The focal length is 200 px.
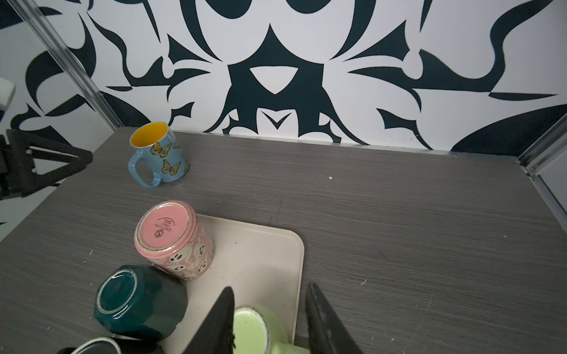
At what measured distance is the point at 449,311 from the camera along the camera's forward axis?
29.0 cm

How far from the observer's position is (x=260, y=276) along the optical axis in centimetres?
34.5

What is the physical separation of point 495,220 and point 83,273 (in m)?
0.779

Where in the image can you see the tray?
(260, 245)

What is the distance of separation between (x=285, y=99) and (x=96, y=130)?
0.654 metres

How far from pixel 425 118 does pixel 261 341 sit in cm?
53.5

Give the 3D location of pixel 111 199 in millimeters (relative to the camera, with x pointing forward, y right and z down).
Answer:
(490, -391, 48)

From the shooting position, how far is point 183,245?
0.276 m

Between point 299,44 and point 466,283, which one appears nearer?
point 466,283

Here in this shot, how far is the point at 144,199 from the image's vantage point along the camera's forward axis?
48.1 cm

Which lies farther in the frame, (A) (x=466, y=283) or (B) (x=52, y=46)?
(B) (x=52, y=46)

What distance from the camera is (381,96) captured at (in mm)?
452

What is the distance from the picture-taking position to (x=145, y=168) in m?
0.549

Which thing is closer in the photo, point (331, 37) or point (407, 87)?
point (331, 37)

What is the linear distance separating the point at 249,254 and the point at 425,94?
48.3 centimetres

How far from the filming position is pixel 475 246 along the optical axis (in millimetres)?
340

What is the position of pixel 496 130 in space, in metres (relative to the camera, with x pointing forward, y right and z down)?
(0.441, 0.501, -0.101)

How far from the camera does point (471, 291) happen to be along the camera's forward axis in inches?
11.85
